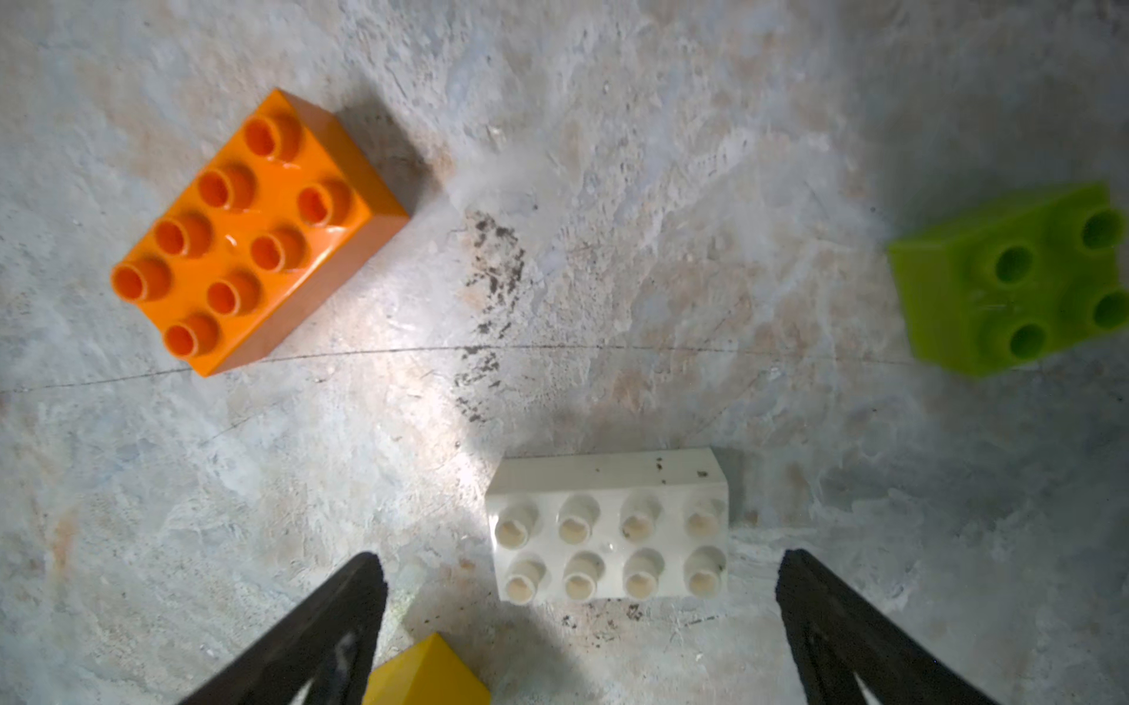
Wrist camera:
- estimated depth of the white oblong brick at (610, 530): 108 mm
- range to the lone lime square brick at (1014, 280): 83 mm
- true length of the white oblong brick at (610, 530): 63 mm
